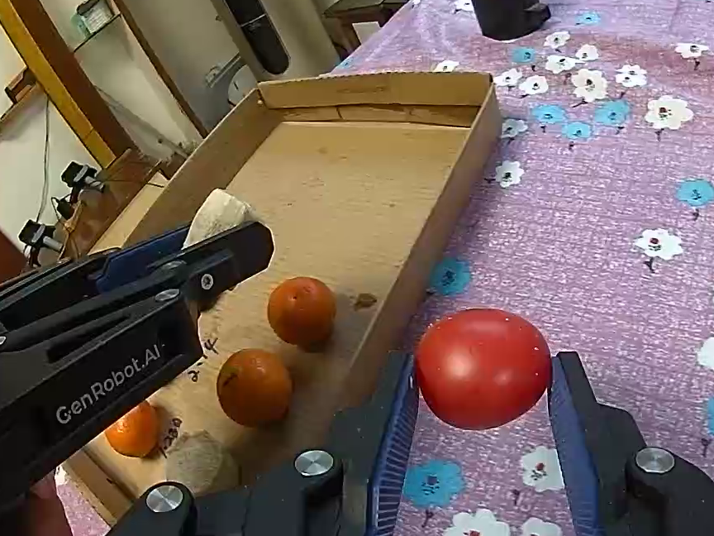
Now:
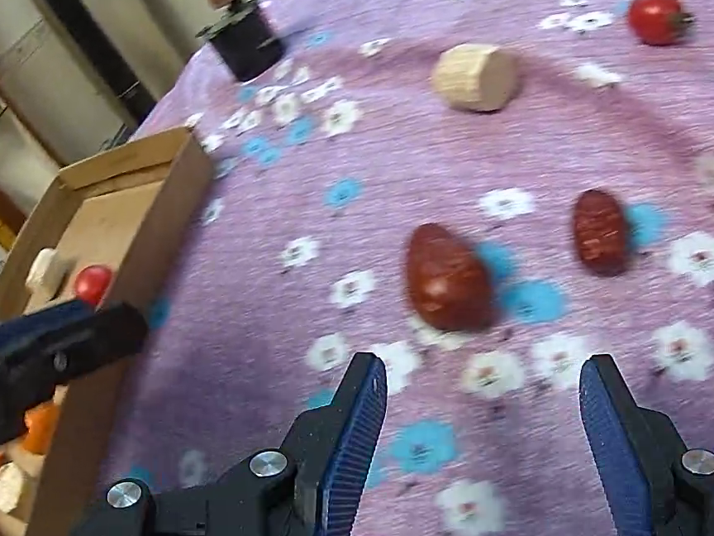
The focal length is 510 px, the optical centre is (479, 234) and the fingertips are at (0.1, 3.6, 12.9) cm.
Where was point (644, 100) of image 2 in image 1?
out of view
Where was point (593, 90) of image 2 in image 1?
out of view
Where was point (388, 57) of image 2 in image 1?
[709, 65]
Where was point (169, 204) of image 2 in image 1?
[471, 156]
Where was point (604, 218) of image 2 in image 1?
out of view
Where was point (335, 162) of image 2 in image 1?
[673, 158]
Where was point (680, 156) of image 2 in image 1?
out of view
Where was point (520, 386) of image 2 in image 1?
out of view
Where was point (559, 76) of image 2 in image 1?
out of view
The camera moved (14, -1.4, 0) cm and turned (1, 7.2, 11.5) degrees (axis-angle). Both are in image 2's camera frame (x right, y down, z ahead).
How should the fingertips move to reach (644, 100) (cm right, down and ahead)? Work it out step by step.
Match in image 1: out of view, so can't triangulate
Depth by eye ≈ 19.2 cm
Right of the camera ≈ 6.6 cm
Down from the camera ≈ -5.4 cm
From the fingertips = (right, down, depth) - fingertips = (6.6, -5.4, 19.2) - (0.1, 3.6, 12.9) = (6.5, -9.0, 6.3) cm
Between the fingers? no
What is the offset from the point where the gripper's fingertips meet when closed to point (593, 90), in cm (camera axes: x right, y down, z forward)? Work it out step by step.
Match in image 1: out of view, so can't triangulate
Depth by eye ≈ 21.3 cm
Right of the camera ≈ 5.0 cm
Down from the camera ≈ -6.3 cm
From the fingertips = (right, down, depth) - fingertips = (5.0, -6.3, 21.3) - (0.1, 3.6, 12.9) = (4.9, -9.9, 8.4) cm
Between the fingers? no
